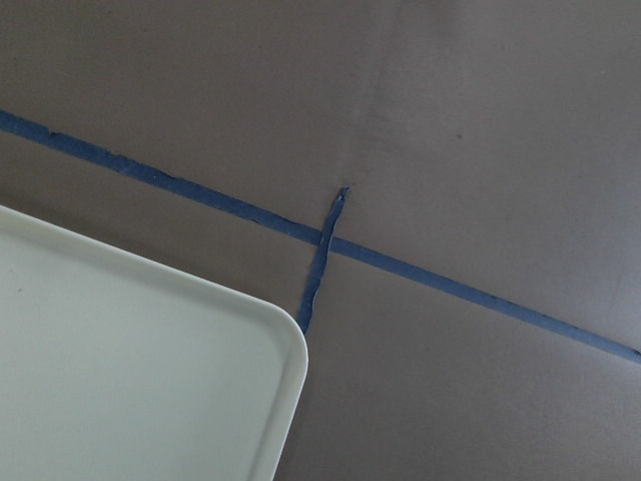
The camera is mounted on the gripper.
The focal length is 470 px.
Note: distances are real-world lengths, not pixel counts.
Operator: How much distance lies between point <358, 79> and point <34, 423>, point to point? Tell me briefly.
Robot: 27.7 cm
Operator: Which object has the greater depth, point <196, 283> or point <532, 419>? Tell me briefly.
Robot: Point <532, 419>, by depth.
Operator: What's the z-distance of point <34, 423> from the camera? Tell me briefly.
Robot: 22.9 cm or so.
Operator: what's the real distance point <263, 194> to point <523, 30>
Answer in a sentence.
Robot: They're about 26.5 cm apart.
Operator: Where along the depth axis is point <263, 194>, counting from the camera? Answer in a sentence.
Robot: That's 28.7 cm.
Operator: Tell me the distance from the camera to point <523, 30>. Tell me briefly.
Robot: Estimated at 38.2 cm.
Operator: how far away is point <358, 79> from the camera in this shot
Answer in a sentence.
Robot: It's 32.1 cm away.
